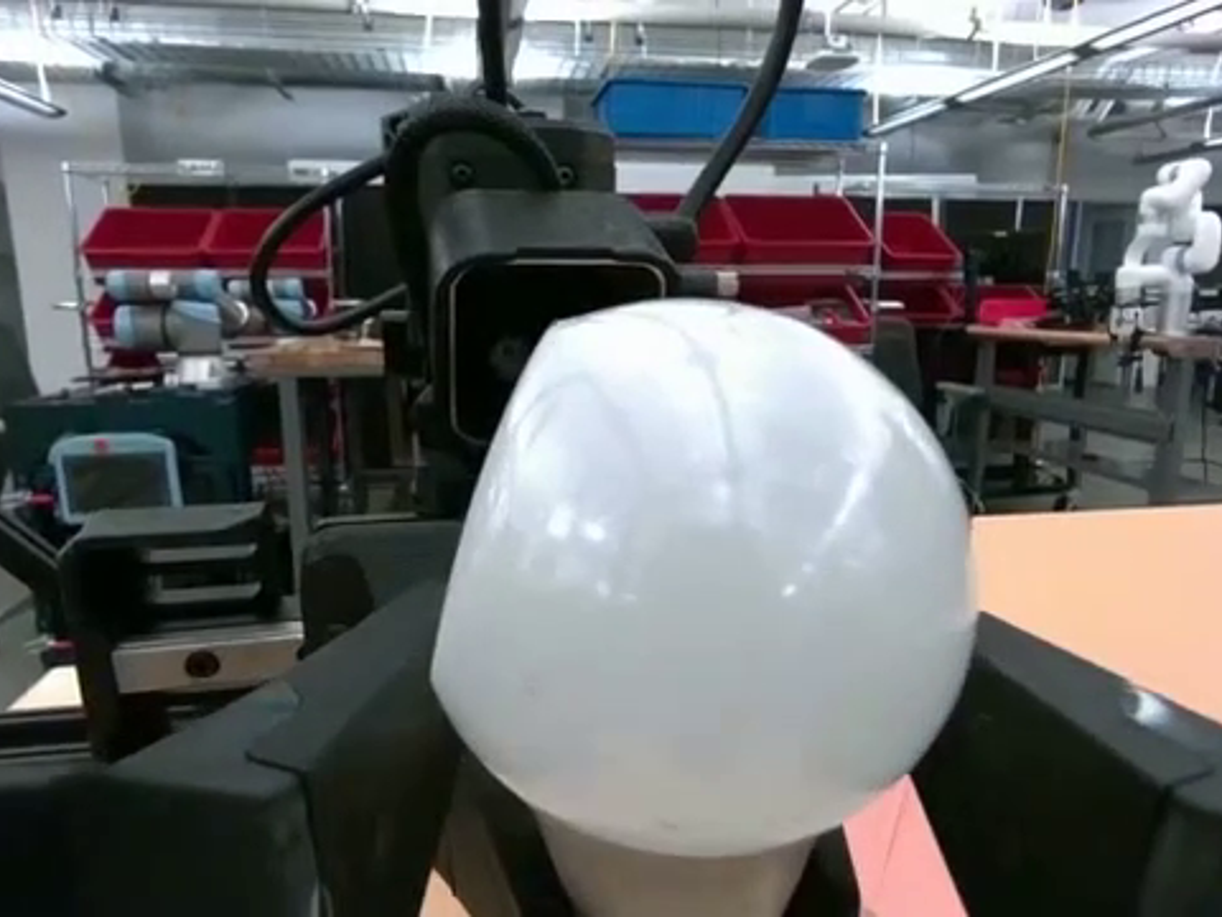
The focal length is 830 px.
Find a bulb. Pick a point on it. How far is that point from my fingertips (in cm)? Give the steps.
Where the fingertips would meet: at (683, 601), depth ≈ 10.9 cm
Bulb: at (703, 650), depth ≈ 7.2 cm
Forward = object depth - fingertip depth = 7.2 - 10.9 = -3.7 cm
Right of the fingertips ≈ -0.2 cm
Down from the fingertips ≈ -0.2 cm
Straight-line distance = sqrt(forward^2 + right^2 + down^2) = sqrt((-3.7)^2 + (-0.2)^2 + (-0.2)^2) = 3.7 cm
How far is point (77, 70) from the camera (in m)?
4.41
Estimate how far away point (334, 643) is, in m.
0.08
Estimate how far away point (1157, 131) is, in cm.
471.1
